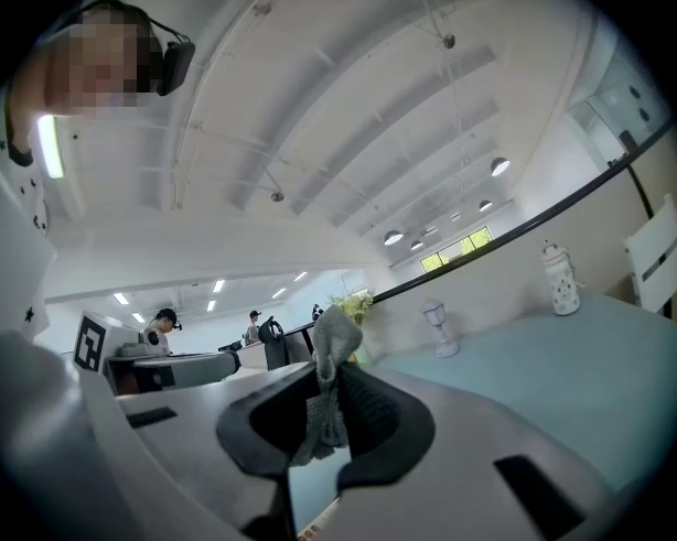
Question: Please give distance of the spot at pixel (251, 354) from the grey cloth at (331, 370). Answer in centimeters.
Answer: 193.9 cm

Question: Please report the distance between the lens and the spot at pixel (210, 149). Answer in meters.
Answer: 1.621 m

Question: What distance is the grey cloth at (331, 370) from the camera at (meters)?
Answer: 0.094 m

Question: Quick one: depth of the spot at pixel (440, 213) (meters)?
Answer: 4.872 m

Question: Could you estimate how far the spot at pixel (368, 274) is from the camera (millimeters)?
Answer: 5309 mm

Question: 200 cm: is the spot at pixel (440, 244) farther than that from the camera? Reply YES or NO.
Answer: YES

